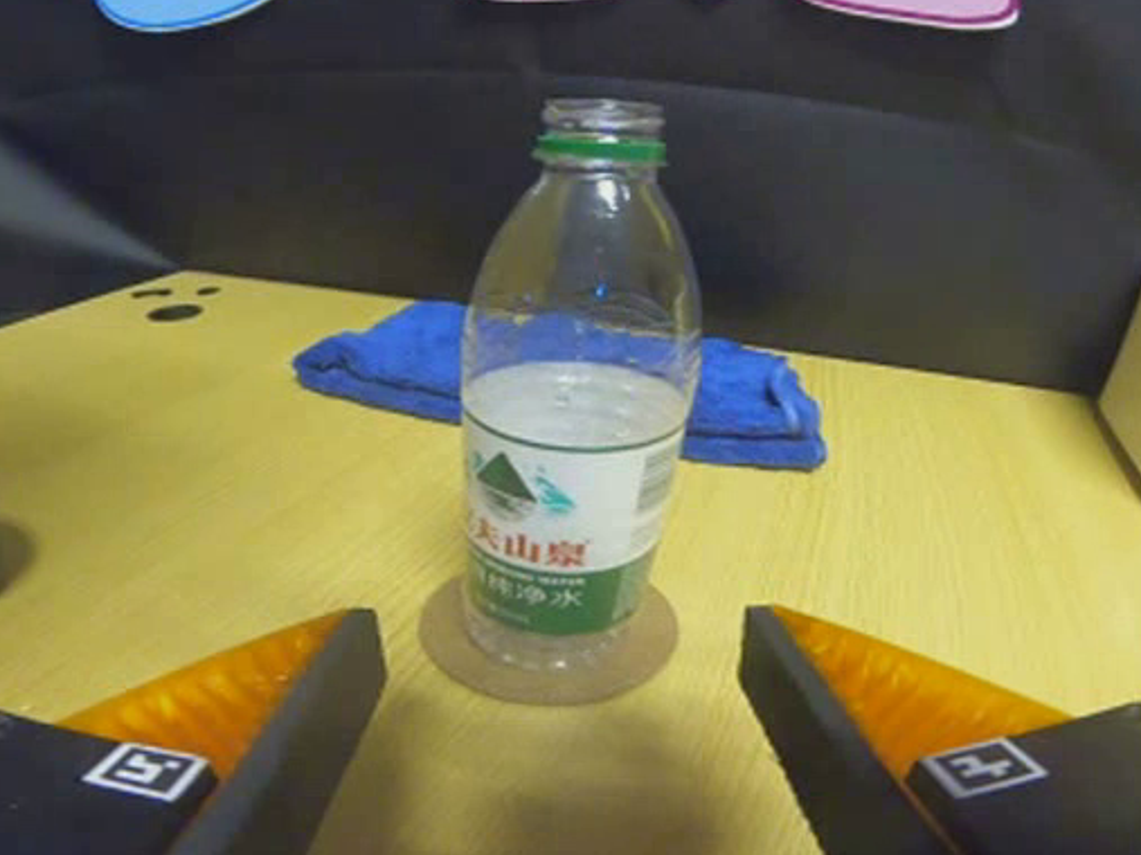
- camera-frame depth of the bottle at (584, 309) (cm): 16.6
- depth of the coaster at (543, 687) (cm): 21.0
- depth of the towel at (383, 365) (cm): 42.9
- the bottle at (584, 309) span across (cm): 6.1
